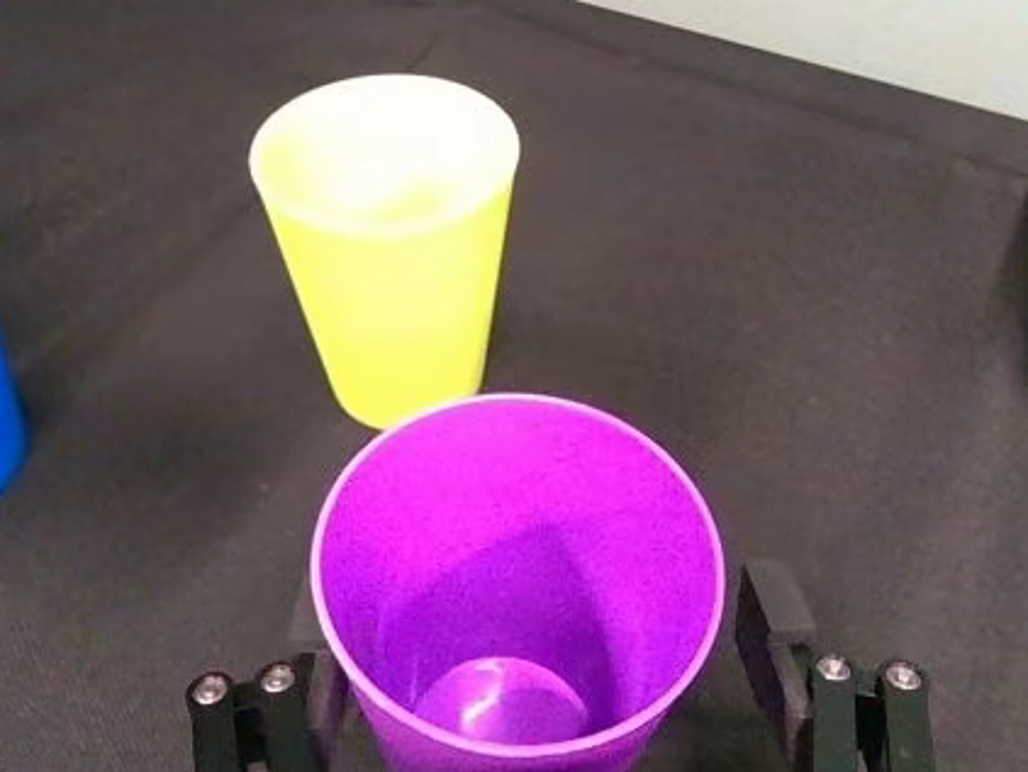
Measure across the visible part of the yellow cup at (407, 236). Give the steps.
True size ≈ 5.6 cm
Endpoints: (293, 279), (510, 198)
Apparent size = √((510 − 293)² + (279 − 198)²) = 232 px
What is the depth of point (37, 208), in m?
0.345
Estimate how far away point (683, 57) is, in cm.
41.3
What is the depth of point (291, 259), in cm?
22.8
